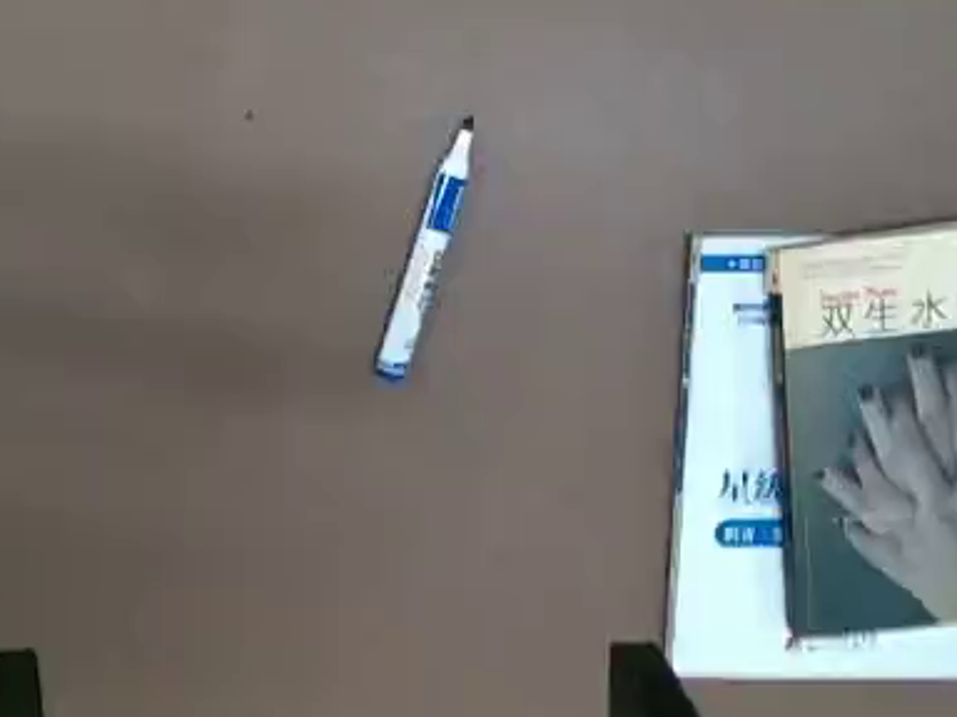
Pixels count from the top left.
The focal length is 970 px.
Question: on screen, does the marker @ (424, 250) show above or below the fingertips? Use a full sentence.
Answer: The marker @ (424, 250) appears above the fingertips in the image.

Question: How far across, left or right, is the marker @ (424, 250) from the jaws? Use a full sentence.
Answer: The left-right offset of the marker @ (424, 250) with respect to the end effector is 0.026 meters right.

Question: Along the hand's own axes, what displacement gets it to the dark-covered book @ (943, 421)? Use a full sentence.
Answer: Using the gripper's own axes, the move from the fingertips to the dark-covered book @ (943, 421) is 0.287 meters right, 0.038 meters down and 0.326 meters forward.

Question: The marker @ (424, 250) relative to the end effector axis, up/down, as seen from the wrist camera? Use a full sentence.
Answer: The up/down offset of the marker @ (424, 250) from the tool axis, in the end effector's frame, is 0.048 meters up.

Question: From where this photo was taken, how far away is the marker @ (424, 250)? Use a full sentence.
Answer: The range from the camera to the marker @ (424, 250) is 0.481 meters.

